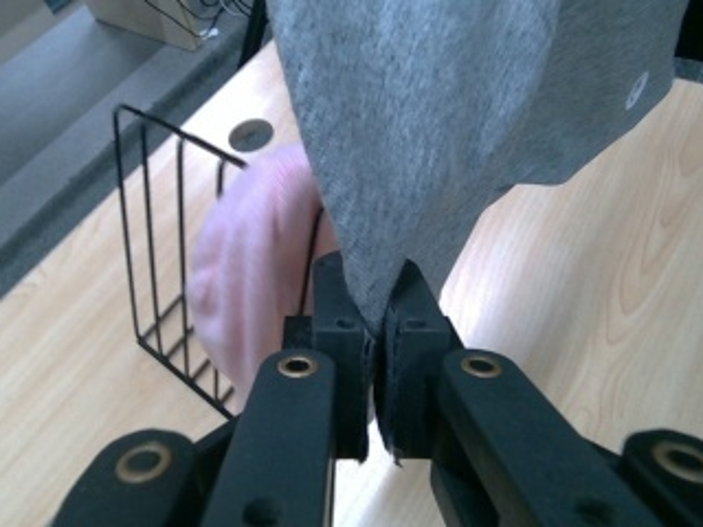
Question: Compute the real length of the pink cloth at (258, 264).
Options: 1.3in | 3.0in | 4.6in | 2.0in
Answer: 4.6in

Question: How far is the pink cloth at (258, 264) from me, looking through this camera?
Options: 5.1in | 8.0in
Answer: 8.0in

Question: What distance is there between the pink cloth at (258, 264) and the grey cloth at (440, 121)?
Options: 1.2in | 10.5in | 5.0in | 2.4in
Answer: 5.0in

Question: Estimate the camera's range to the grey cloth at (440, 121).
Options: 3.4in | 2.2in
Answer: 3.4in

